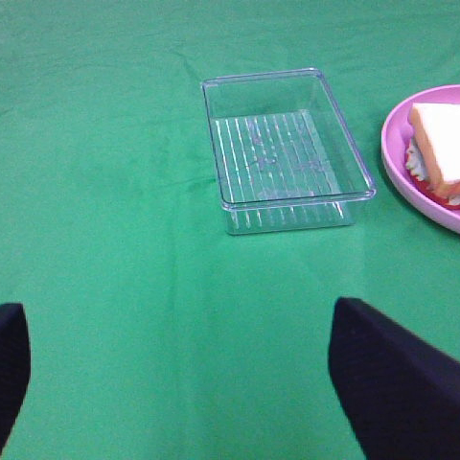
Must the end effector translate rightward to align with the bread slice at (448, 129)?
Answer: yes
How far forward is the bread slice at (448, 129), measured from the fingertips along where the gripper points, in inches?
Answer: 13.4in from the fingertips.
